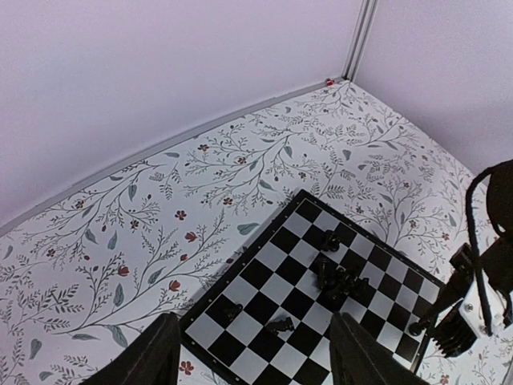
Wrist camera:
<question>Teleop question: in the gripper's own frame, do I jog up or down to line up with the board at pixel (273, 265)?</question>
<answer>Down.</answer>
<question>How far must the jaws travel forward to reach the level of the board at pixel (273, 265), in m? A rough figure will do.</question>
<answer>About 0.20 m.</answer>
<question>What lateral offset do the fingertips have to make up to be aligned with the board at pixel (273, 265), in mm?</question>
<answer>24 mm right.</answer>
